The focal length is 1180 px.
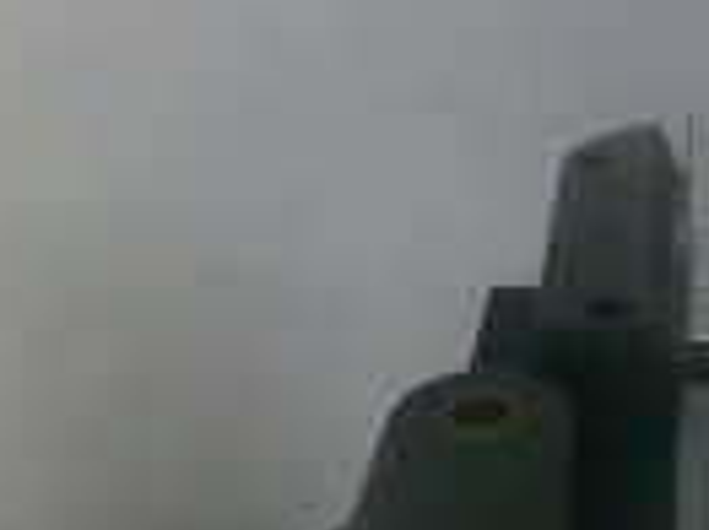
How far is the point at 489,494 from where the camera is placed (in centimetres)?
6.2

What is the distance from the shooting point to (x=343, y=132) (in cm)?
12.3

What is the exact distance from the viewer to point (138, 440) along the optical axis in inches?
4.50

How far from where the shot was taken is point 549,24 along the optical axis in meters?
0.123

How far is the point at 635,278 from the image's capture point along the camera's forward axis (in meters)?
0.075

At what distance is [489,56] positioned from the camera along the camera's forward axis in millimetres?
123

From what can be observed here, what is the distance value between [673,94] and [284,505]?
54mm

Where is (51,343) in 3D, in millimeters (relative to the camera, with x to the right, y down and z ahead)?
(-27, 7, 121)

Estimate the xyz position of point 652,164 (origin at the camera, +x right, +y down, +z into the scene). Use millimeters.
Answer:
(23, -8, 89)

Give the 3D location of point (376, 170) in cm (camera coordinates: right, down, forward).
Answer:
(0.3, -1.0, 12.0)

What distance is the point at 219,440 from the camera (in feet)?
0.369

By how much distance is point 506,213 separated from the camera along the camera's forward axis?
11.5cm

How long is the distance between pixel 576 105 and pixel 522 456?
6.1 cm

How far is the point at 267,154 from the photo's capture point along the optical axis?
0.407 feet
